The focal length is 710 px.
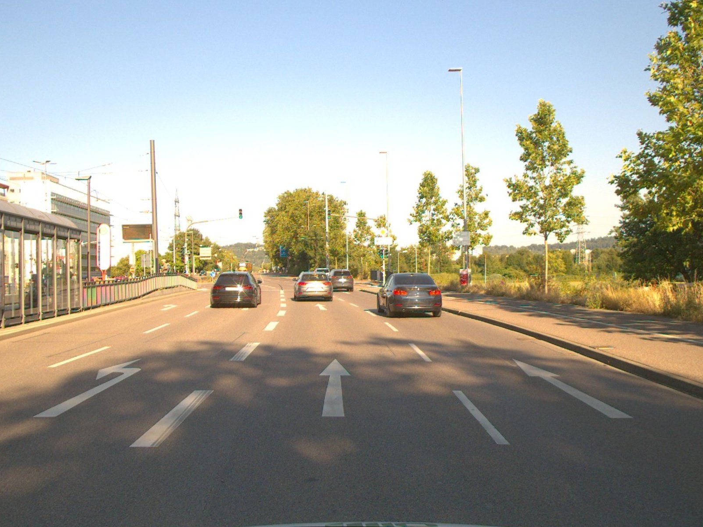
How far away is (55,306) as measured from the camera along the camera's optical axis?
69.9 ft

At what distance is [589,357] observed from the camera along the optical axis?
12.4m

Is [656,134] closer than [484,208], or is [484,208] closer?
[656,134]

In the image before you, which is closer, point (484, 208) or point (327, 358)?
point (327, 358)

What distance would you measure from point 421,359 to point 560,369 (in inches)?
94.4

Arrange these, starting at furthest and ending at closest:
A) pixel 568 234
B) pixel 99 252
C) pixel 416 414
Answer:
pixel 568 234, pixel 99 252, pixel 416 414

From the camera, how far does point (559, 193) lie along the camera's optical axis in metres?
30.2

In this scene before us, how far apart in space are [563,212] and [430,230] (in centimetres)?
2401

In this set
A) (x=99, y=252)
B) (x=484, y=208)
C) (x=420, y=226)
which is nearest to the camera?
(x=99, y=252)

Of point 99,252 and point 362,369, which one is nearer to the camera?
point 362,369

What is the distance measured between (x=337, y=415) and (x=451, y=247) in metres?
37.9

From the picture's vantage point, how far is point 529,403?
27.2 feet

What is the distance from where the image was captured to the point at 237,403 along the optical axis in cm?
832

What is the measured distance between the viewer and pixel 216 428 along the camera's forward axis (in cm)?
704

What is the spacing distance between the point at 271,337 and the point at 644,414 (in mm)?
9893

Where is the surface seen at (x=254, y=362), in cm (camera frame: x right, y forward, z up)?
(-162, 1181, -158)

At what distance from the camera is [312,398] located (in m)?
8.67

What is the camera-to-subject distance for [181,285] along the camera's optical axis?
1924 inches

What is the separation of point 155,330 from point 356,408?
11298mm

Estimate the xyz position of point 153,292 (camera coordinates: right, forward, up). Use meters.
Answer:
(-10.59, 37.80, -1.47)

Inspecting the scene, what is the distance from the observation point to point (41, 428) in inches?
273

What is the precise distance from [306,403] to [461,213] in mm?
37403

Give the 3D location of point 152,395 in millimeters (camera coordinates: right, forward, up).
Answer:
(-2498, 8871, -1572)
